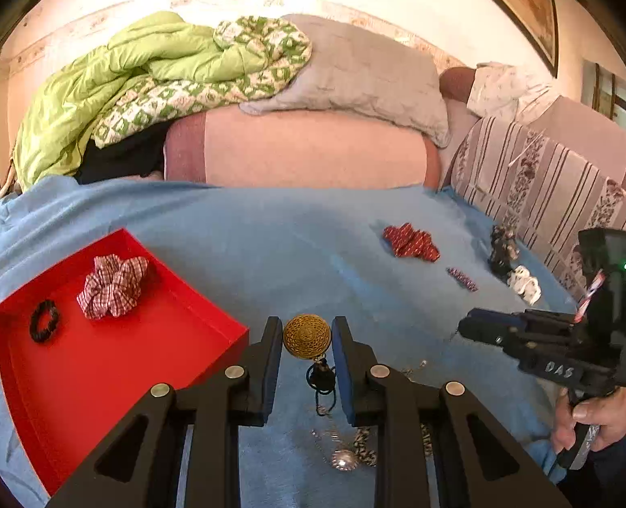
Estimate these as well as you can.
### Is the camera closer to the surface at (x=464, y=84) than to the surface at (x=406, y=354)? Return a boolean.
false

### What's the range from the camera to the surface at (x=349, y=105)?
Relative to the camera, the surface at (x=349, y=105) sits at a depth of 550 millimeters.

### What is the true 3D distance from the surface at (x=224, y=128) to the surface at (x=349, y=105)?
Measured point to point, the surface at (x=224, y=128) and the surface at (x=349, y=105) are 315 millimeters apart.

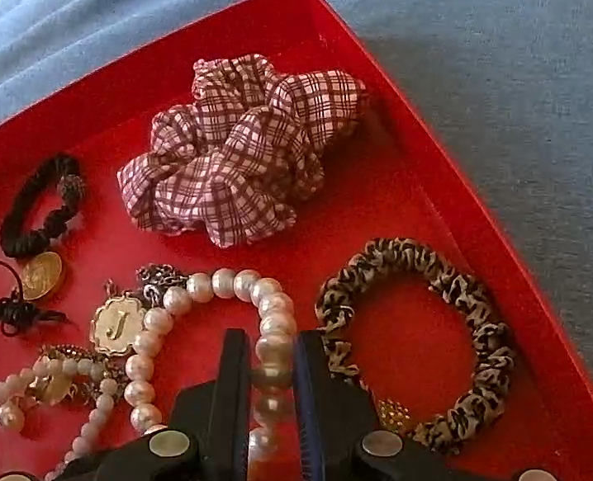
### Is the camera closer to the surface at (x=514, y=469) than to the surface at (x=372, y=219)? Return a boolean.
true

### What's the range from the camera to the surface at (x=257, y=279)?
Relative to the camera, the surface at (x=257, y=279) sits at a depth of 157 millimeters.

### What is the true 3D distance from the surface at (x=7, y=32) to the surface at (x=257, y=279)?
Measured point to point, the surface at (x=7, y=32) and the surface at (x=257, y=279) are 387 millimeters apart.

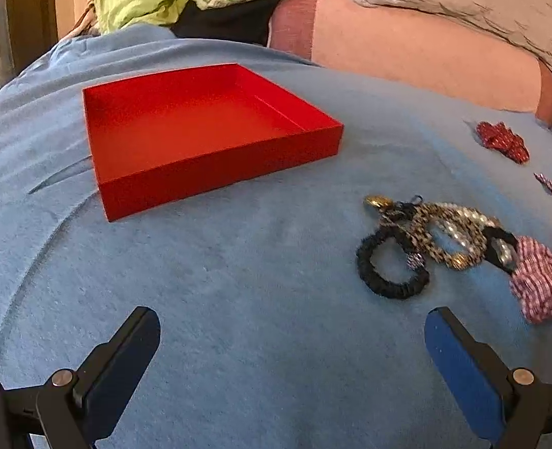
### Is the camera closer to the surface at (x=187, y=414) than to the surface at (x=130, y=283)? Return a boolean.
true

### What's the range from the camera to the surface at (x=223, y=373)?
Relative to the camera, the surface at (x=223, y=373) sits at a depth of 149 millimeters.

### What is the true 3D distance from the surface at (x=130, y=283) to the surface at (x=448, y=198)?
Measured point to point, the surface at (x=130, y=283) and the surface at (x=448, y=198) are 297 millimeters apart.

